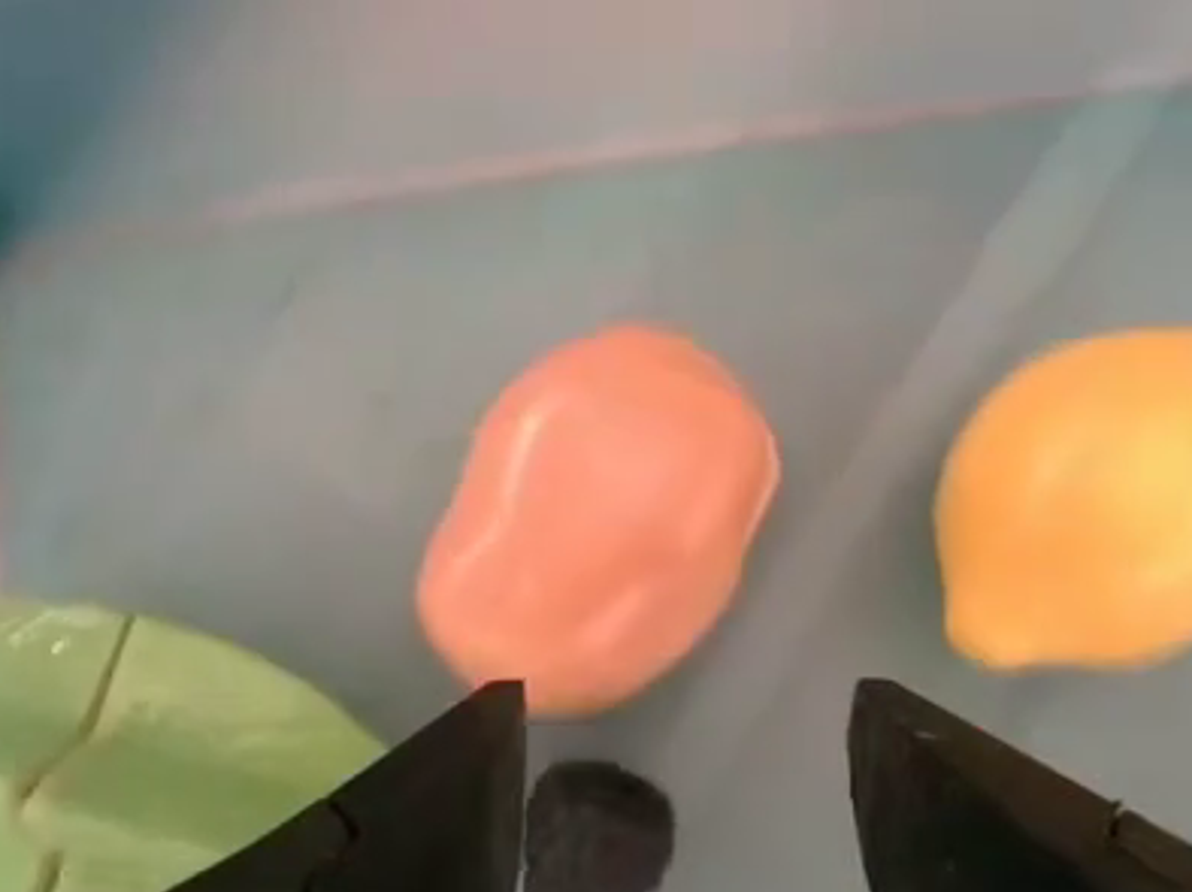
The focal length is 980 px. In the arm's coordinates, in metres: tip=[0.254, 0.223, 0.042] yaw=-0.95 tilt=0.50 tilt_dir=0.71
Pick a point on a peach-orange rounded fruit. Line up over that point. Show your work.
Peach-orange rounded fruit: pixel (597, 515)
Spot straight below the gripper: (686, 717)
Gap right in the image ~ -0.011 m
Gap up in the image ~ 0.025 m
Image right, in the arm's axes = (cos(yaw), sin(yaw)) = (cos(-0.95), sin(-0.95)) = (0.582, -0.813)
Image up, in the arm's axes = (-sin(yaw), cos(yaw)) = (0.813, 0.582)
Move = gap right * image right + gap up * image up = -0.011 * (0.582, -0.813) + 0.025 * (0.813, 0.582) = (0.014, 0.023) m
New position = tip + move = (0.254, 0.223) + (0.014, 0.023) = (0.268, 0.246) m
Distance to move = sqrt(0.014**2 + 0.023**2) = 0.027 m
Lined up before moving (within 0.02 m)? 0.027 >= 0.02, so no
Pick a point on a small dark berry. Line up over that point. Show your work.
Small dark berry: pixel (597, 848)
Spot straight below the gripper: (686, 717)
Gap right in the image ~ -0.014 m
Gap up in the image ~ -0.020 m
Image right, in the arm's axes = (cos(yaw), sin(yaw)) = (cos(-0.95), sin(-0.95)) = (0.582, -0.813)
Image up, in the arm's axes = (-sin(yaw), cos(yaw)) = (0.813, 0.582)
Move = gap right * image right + gap up * image up = -0.014 * (0.582, -0.813) + (-0.020) * (0.813, 0.582) = (-0.024, 0.000) m
New position = tip + move = (0.254, 0.223) + (-0.024, 0.000) = (0.230, 0.223) m
Distance to move = sqrt((-0.024)**2 + 0.000**2) = 0.024 m
Lined up before moving (within 0.02 m)? 0.024 >= 0.02, so no
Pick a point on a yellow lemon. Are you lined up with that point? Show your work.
Yellow lemon: pixel (1117, 491)
Spot straight below the gripper: (686, 717)
Gap right in the image ~ 0.052 m
Gap up in the image ~ 0.027 m
Image right, in the arm's axes = (cos(yaw), sin(yaw)) = (cos(-0.95), sin(-0.95)) = (0.582, -0.813)
Image up, in the arm's axes = (-sin(yaw), cos(yaw)) = (0.813, 0.582)
Move = gap right * image right + gap up * image up = 0.052 * (0.582, -0.813) + 0.027 * (0.813, 0.582) = (0.052, -0.027) m
New position = tip + move = (0.254, 0.223) + (0.052, -0.027) = (0.306, 0.196) m
Distance to move = sqrt(0.052**2 + (-0.027)**2) = 0.059 m
Lined up (within 0.02 m)? 0.059 >= 0.02, so no
